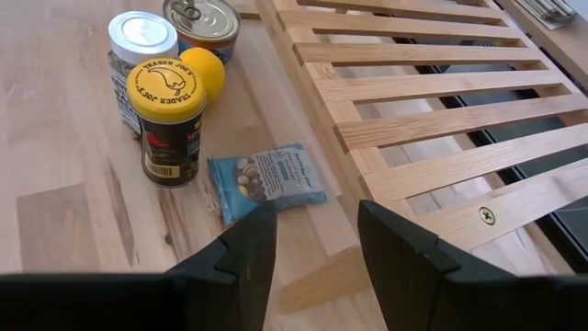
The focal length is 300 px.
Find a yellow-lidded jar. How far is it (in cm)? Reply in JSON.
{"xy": [163, 82], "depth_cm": 19.3}
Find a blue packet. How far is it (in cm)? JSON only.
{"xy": [272, 175], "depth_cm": 28.3}
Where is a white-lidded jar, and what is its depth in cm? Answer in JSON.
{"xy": [143, 35], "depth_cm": 20.9}
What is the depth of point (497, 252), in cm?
34.8
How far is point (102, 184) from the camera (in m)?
0.253
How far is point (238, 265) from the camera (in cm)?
6.0
